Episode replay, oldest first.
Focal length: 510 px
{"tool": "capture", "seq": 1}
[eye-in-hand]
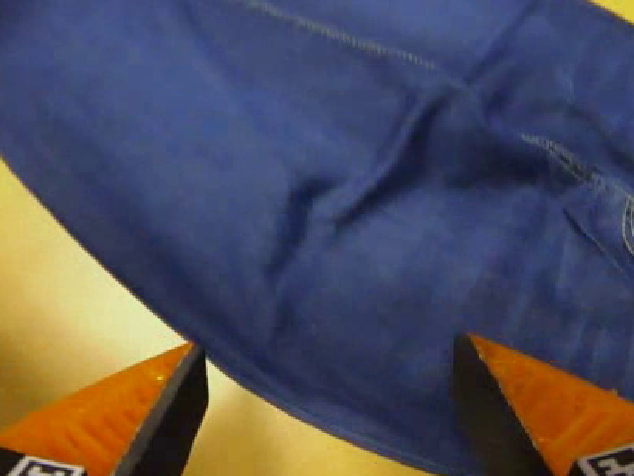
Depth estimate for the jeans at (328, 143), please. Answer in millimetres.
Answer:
259 mm
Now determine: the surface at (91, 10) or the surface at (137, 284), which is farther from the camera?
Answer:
the surface at (91, 10)
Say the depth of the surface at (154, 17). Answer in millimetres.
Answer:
297 mm
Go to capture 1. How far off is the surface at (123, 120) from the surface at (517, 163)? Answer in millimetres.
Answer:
224 mm
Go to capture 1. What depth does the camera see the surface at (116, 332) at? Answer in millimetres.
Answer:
223 mm
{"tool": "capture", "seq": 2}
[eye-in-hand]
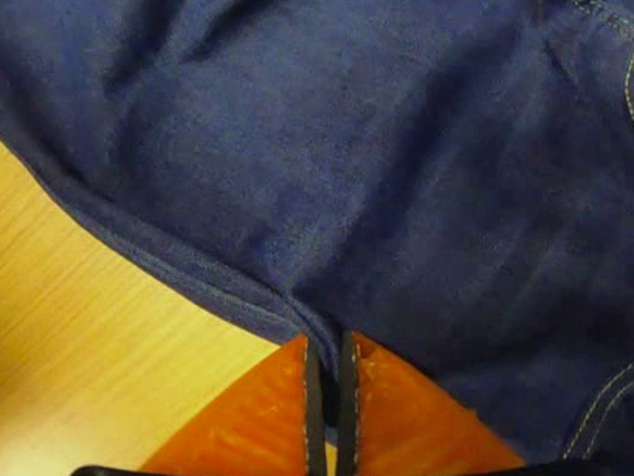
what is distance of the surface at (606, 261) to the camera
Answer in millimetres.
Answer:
153 mm
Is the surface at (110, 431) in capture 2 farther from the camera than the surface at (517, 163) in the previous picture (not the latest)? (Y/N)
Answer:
N
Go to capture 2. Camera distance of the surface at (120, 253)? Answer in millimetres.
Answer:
160 mm
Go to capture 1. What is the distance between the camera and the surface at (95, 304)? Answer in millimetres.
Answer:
227 mm
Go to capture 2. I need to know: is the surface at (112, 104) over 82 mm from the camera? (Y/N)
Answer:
Y
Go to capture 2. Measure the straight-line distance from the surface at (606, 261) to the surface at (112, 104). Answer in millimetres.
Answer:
183 mm
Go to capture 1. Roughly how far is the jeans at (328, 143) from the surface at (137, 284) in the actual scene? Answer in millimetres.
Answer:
129 mm
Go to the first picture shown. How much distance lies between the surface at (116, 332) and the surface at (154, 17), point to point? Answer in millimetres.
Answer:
234 mm
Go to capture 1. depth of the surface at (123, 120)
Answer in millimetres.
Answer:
263 mm
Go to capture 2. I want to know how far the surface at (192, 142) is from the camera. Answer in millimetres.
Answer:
158 mm
